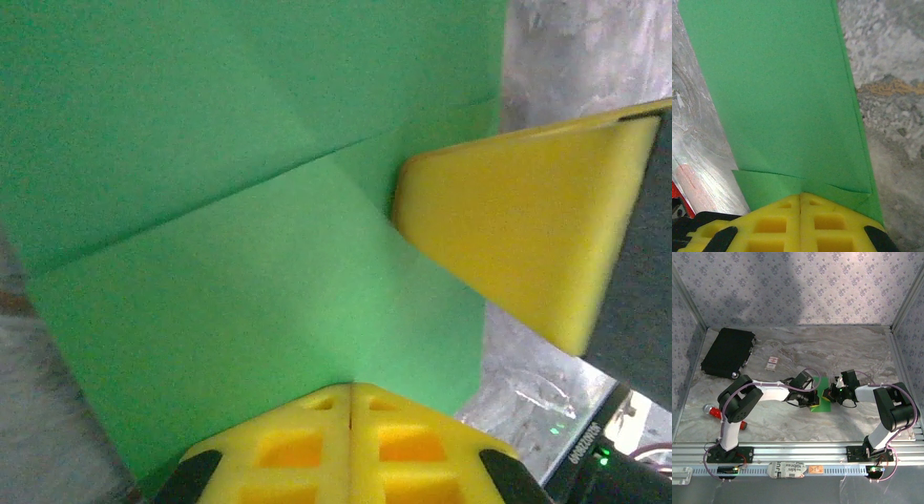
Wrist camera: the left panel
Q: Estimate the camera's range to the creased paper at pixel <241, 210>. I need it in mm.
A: Close to 61 mm.
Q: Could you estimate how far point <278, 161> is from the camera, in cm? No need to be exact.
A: Roughly 6 cm.
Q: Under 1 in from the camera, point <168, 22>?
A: No.
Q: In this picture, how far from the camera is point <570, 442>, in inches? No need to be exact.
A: 11 in, roughly.
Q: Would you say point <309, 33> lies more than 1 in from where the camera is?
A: Yes.
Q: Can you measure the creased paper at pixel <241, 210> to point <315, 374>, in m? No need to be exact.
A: Straight line: 0.04 m.
